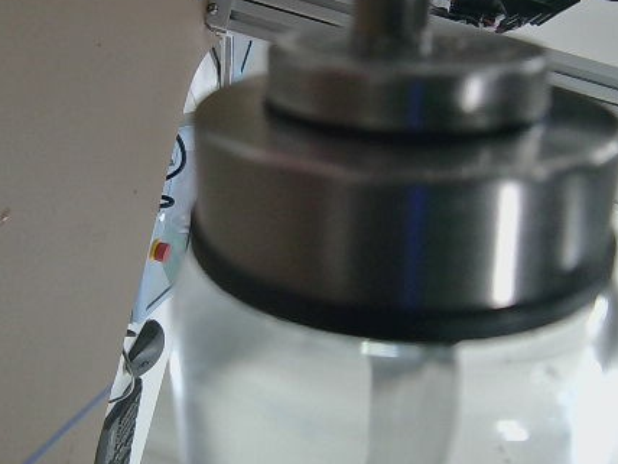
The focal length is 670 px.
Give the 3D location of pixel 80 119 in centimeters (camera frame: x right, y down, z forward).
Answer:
(-14.8, -7.3, 42.8)

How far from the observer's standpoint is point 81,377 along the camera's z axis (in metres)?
0.591

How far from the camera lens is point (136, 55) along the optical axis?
486 mm

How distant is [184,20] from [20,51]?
0.787ft

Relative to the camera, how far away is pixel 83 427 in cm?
64.2

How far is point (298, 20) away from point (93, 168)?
0.233m

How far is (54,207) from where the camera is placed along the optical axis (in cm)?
43.1

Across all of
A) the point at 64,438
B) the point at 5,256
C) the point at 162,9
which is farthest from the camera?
the point at 64,438

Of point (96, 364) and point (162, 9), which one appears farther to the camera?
point (96, 364)

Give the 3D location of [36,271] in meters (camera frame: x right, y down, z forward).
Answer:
(-0.178, 0.025, 0.436)

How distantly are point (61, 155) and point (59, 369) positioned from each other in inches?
7.86

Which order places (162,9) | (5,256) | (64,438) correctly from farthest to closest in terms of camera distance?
(64,438) > (162,9) > (5,256)

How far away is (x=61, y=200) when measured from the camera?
437 millimetres

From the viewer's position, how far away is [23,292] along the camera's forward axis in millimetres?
427

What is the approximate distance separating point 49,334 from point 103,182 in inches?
4.64

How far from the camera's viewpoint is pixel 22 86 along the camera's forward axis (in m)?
0.348

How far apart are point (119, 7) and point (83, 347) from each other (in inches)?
11.41

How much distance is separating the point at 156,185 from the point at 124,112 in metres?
0.141

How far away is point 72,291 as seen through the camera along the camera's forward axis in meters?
0.506

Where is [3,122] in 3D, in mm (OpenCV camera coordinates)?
(-158, -57, 343)

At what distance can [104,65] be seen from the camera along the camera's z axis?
1.442 ft

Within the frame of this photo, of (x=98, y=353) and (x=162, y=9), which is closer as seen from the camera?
(x=162, y=9)

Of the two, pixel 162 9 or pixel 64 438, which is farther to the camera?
pixel 64 438
